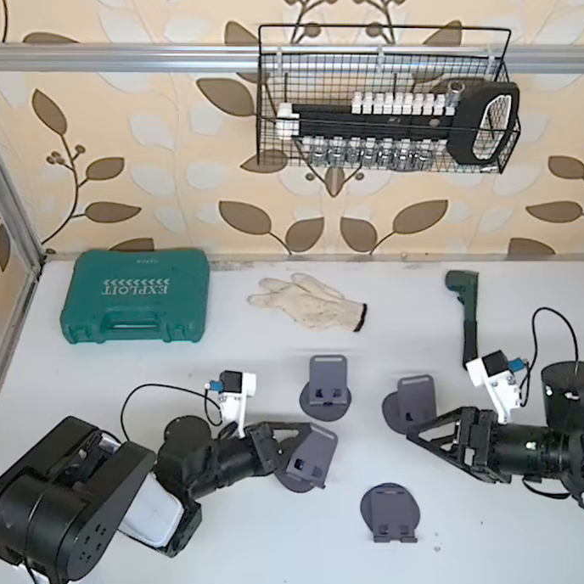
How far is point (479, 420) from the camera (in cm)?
68.9
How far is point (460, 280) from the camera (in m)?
1.18
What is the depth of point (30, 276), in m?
1.26
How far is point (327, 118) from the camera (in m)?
0.84
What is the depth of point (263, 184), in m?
1.13
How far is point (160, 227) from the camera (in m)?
1.21
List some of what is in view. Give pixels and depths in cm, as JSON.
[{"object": "green plastic tool case", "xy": [112, 294], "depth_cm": 111.3}, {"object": "socket bit set holder", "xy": [464, 123], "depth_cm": 84.5}]
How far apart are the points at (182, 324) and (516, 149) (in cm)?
59.2
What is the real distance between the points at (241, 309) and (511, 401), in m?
0.57
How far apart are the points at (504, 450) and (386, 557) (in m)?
0.28
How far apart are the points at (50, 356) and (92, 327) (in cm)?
12.2
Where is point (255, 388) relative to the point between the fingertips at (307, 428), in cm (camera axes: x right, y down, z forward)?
-7.1, -6.1, -3.7
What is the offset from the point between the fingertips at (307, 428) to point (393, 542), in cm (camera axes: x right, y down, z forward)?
11.7, 15.3, -3.0
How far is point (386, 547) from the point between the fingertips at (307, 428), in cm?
19.6
